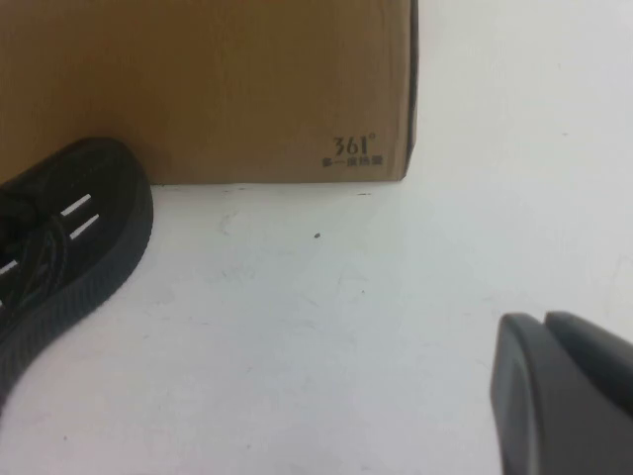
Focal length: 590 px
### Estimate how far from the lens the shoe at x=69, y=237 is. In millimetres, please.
roughly 333 mm

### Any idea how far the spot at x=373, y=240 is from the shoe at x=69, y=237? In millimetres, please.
roughly 176 mm

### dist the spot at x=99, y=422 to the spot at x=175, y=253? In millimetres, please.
roughly 122 mm

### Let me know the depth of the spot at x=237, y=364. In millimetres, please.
roughly 301 mm

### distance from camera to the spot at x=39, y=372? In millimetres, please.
roughly 309 mm

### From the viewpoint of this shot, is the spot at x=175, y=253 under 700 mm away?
yes

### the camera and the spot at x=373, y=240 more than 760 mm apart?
no

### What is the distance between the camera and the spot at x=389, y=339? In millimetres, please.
roughly 305 mm

